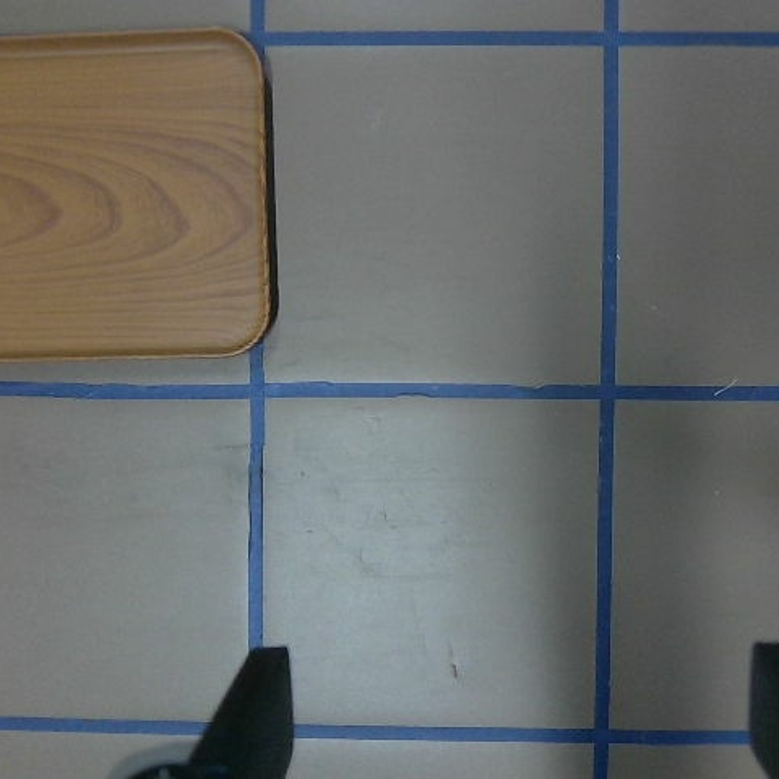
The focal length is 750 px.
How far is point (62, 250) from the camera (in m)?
0.52
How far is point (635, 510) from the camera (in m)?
0.52
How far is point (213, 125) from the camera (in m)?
0.51
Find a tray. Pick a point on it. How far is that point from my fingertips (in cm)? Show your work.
Where the fingertips would meet: pixel (515, 661), depth: about 16.0 cm
Tray: pixel (101, 161), depth: about 51.5 cm
Ahead = object depth - fingertip depth = 51.5 - 16.0 = 35.5 cm
Right of the fingertips: about -25.8 cm
Down from the fingertips: about -21.4 cm
Total distance = sqrt(ahead^2 + right^2 + down^2) = sqrt(35.5^2 + (-25.8)^2 + (-21.4)^2) = 48.8 cm
